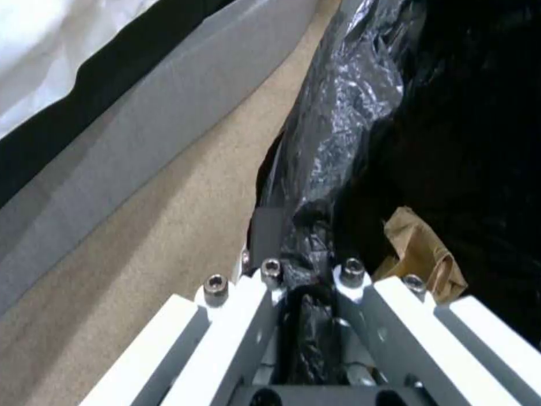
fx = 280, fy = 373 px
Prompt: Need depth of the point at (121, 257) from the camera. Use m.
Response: 0.519

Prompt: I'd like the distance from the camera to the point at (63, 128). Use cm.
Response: 36.8

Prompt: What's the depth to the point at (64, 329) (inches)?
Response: 17.8

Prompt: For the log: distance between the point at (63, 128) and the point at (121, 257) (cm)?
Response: 21.3

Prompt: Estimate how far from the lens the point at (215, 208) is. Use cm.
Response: 58.8

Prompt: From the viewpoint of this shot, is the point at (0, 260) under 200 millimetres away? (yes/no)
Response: No

